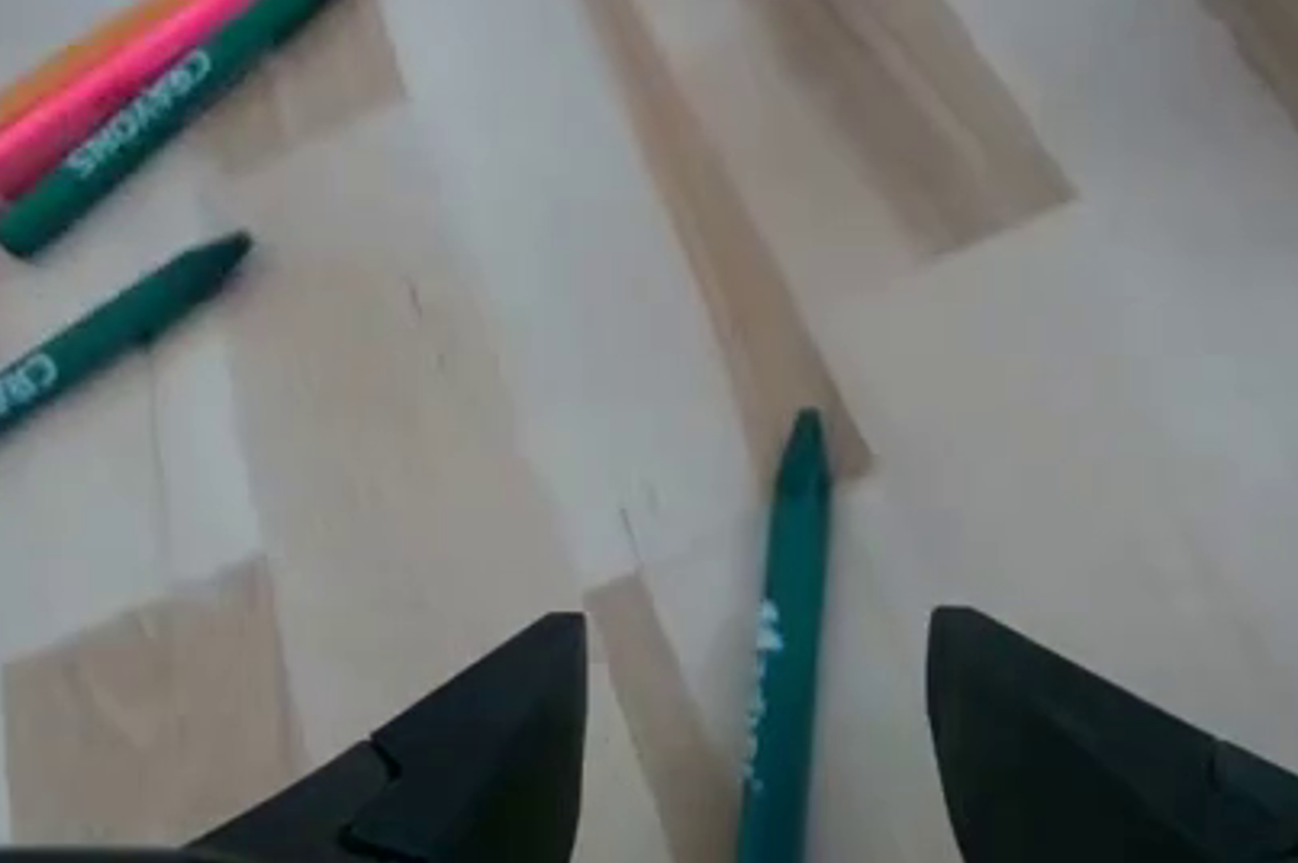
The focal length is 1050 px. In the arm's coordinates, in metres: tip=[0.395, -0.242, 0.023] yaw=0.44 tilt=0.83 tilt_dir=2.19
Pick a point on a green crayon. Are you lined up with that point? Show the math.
Green crayon: pixel (774, 735)
Going straight down, the gripper lands at: (781, 708)
Gap right in the picture ≈ -0.001 m
Gap up in the picture ≈ -0.004 m
Picture right, in the arm's axes = (cos(yaw), sin(yaw)) = (cos(0.44), sin(0.44)) = (0.905, 0.426)
Picture up, in the arm's axes = (-sin(yaw), cos(yaw)) = (-0.426, 0.905)
Move = gap right * picture right + gap up * picture up = -0.001 * (0.905, 0.426) + (-0.004) * (-0.426, 0.905) = (0.001, -0.004) m
Target = tip + move = (0.395, -0.242) + (0.001, -0.004) = (0.396, -0.246) m
Length of the move = sqrt(0.001^2 + (-0.004)^2) = 0.004 m
Lined up (within 0.02 m)? 0.004 < 0.02, so yes
